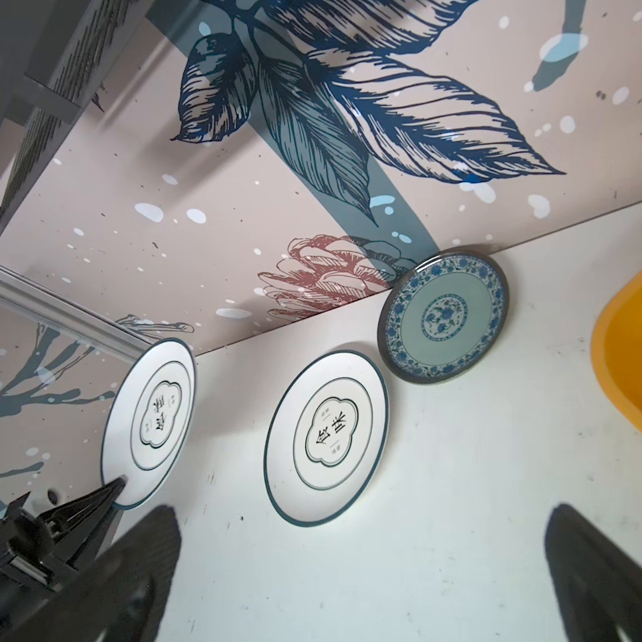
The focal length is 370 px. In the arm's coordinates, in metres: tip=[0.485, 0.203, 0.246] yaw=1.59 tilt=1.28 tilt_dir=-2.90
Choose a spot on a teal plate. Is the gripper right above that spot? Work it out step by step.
Teal plate: pixel (447, 302)
Going straight down, the gripper lands at: (582, 606)
Gap right in the image ≈ -0.039 m
Gap up in the image ≈ 0.253 m
Image right, in the arm's axes = (cos(yaw), sin(yaw)) = (cos(1.59), sin(1.59)) = (-0.019, 1.000)
Image up, in the arm's axes = (-sin(yaw), cos(yaw)) = (-1.000, -0.019)
Move = gap right * image right + gap up * image up = -0.039 * (-0.019, 1.000) + 0.253 * (-1.000, -0.019) = (-0.252, -0.044) m
Goal = tip + move = (0.485, 0.203) + (-0.252, -0.044) = (0.233, 0.159) m
Distance to move = sqrt((-0.252)^2 + (-0.044)^2) = 0.256 m
Lined up (within 0.02 m)? 0.256 >= 0.02, so no
